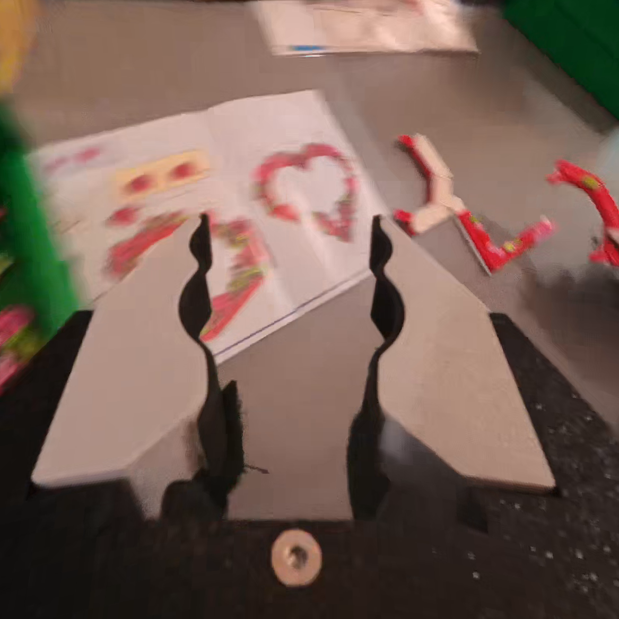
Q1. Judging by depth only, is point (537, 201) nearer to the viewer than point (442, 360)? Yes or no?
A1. No

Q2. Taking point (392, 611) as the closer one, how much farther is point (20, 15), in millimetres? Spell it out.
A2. One hundred eighty-three millimetres

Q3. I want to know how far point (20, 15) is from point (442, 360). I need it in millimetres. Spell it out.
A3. Three hundred fourteen millimetres

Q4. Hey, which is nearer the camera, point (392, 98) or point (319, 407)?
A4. Point (319, 407)

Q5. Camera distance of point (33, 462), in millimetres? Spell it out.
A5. Sixty-five millimetres

